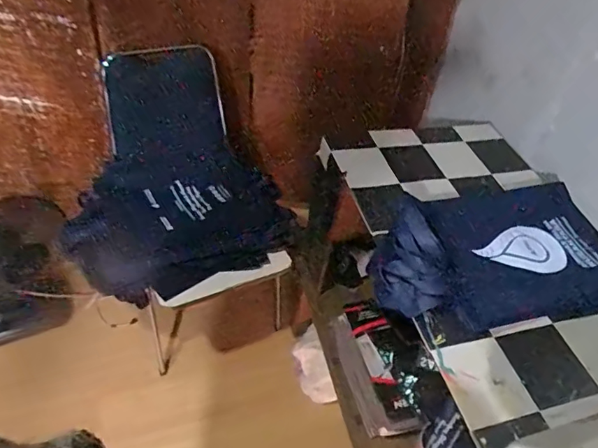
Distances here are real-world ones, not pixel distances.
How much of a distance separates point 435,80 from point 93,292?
1329mm

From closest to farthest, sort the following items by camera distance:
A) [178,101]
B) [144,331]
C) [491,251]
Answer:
[491,251] → [178,101] → [144,331]

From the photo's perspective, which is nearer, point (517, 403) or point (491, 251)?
point (517, 403)

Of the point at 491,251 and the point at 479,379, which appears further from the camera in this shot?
the point at 491,251

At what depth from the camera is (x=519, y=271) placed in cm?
95.3

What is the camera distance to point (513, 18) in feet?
4.408

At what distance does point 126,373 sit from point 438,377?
96.3 centimetres

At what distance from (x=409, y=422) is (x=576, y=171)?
2.499 feet

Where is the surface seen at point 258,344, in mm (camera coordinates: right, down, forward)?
(-131, 398, 1605)

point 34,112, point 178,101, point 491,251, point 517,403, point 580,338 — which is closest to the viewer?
point 517,403

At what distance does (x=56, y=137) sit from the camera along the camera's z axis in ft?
4.972

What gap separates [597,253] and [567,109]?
0.435m

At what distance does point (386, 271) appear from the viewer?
0.854 m

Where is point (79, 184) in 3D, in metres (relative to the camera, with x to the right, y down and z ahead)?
(-0.731, -0.131, 1.652)

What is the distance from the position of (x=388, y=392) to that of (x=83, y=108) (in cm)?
115.4

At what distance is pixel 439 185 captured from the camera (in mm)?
1120

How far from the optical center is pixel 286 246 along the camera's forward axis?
147.6 cm

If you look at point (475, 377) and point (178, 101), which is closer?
point (475, 377)

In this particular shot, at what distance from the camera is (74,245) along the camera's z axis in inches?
61.35

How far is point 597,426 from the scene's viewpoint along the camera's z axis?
0.528m

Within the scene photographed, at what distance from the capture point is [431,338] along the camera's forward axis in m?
0.831

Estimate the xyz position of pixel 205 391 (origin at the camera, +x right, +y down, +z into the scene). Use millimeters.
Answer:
(-294, 529, 1542)

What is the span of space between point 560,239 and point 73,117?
1.354 meters
